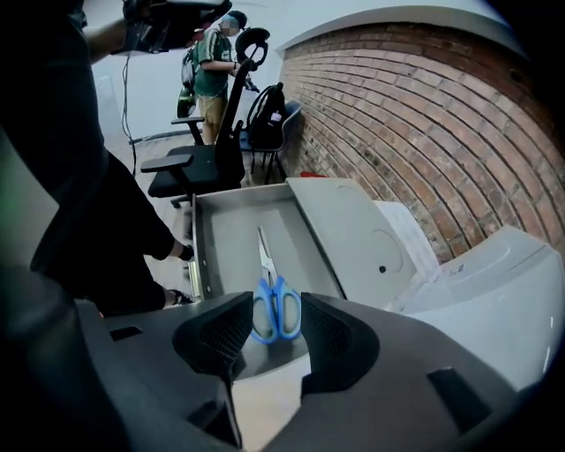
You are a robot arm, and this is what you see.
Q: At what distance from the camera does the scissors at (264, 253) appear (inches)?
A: Approximately 7.5 in
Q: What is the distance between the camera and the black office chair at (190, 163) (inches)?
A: Approximately 18.4 in
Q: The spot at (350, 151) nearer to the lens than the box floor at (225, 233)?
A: Nope
